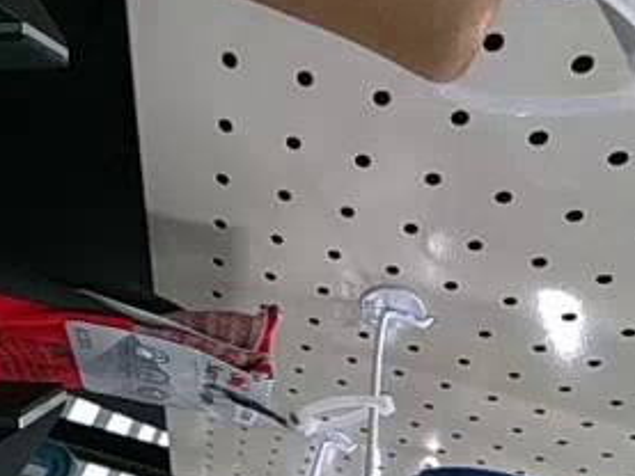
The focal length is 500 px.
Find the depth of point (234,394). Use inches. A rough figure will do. 9 inches.
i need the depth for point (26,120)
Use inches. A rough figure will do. 9 inches.
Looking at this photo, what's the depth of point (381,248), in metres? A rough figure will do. 0.24 metres.
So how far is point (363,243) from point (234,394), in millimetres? 90 millimetres.
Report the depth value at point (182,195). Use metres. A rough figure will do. 0.24 metres.
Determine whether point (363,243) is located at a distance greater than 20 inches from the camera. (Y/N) N.
